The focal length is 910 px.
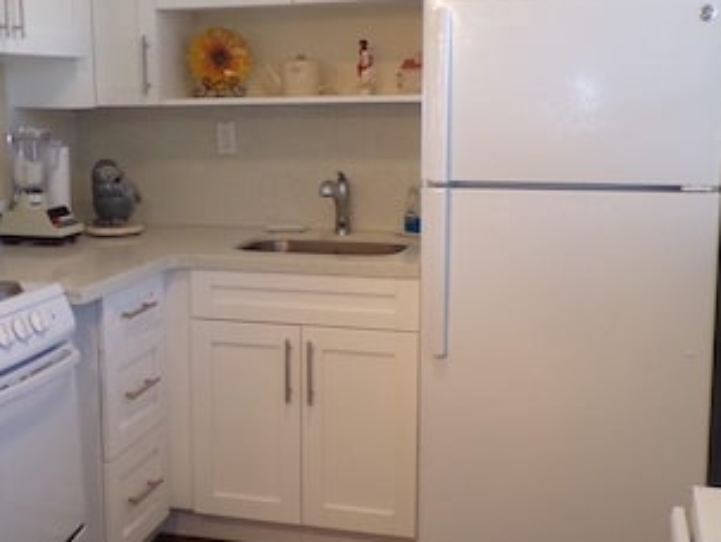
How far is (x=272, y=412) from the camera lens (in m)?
2.74

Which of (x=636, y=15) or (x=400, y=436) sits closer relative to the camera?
(x=636, y=15)

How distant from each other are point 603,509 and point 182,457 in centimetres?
125

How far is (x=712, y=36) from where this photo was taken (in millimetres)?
2193

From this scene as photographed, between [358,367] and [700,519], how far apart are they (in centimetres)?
142

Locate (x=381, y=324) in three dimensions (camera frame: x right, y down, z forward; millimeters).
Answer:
(58, 151, 2616)

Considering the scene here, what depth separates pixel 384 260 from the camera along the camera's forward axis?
2.61m

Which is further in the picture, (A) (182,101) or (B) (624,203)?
(A) (182,101)

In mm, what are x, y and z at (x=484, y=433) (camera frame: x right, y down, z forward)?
(325, 431, 2465)

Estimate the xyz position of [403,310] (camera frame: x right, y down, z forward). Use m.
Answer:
(0.12, 0.11, 2.59)

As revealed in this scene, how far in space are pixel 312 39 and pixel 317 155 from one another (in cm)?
40

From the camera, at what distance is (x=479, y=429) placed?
8.09 feet

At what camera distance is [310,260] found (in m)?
2.62

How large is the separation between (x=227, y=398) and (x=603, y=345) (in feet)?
3.64

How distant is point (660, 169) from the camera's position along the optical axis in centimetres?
227

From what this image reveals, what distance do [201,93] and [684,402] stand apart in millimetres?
1793

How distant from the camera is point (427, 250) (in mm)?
2406

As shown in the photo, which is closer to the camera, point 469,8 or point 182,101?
point 469,8

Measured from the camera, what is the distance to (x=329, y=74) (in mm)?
3096

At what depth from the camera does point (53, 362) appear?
2.09 m

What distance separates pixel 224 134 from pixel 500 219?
127 centimetres
